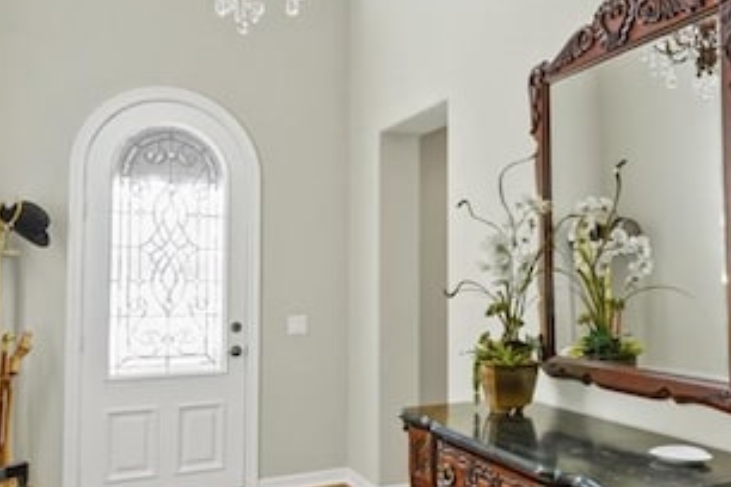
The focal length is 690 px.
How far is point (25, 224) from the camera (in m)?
3.836
